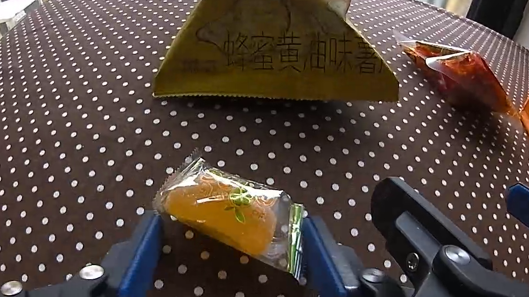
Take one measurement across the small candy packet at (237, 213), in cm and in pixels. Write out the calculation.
Real size ≈ 2.6 cm
Opposite edges: (224, 243), (252, 181)
Size in the image = √((252 − 224)² + (243 − 181)²) = 68 px
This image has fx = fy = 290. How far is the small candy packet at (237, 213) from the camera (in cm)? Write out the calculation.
Distance from the camera = focal length × real size / size in the image = 290 × 2.6 / 68 = 11.1 cm
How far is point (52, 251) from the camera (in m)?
0.108
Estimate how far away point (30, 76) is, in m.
0.190
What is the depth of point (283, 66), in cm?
16.3
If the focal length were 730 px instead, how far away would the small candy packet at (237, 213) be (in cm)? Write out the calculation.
Distance from the camera = focal length × real size / size in the image = 730 × 2.6 / 68 = 27.9 cm
